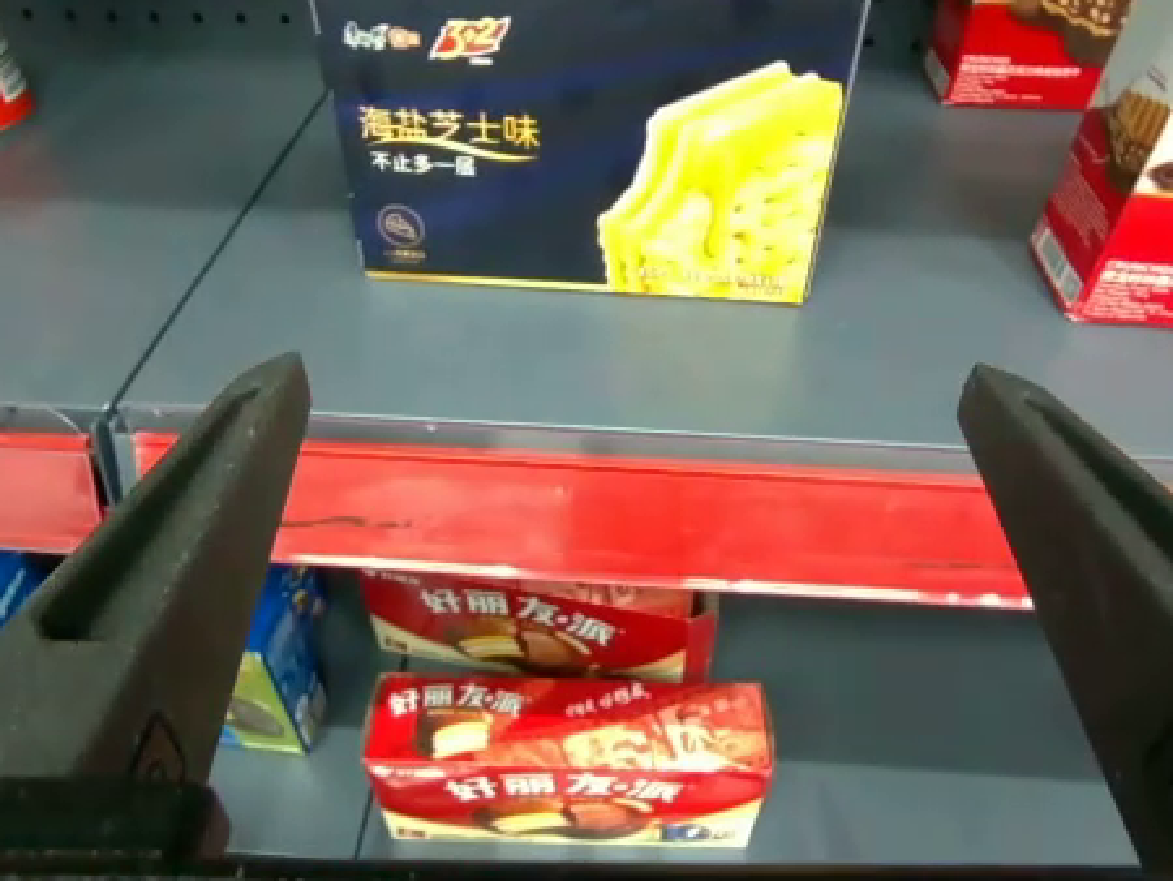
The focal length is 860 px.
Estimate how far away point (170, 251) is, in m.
0.334
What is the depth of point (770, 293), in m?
0.309
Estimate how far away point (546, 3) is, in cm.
24.6
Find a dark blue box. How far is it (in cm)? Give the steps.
Pixel: (585, 123)
Endpoints: (335, 99), (840, 129)
Size in the image = √((840 - 335)² + (129 - 99)²) = 506 px
Physical size ≈ 15.9 cm
Distance = focal length · physical size / size in the image = 860 · 15.9 / 506 = 27.0 cm
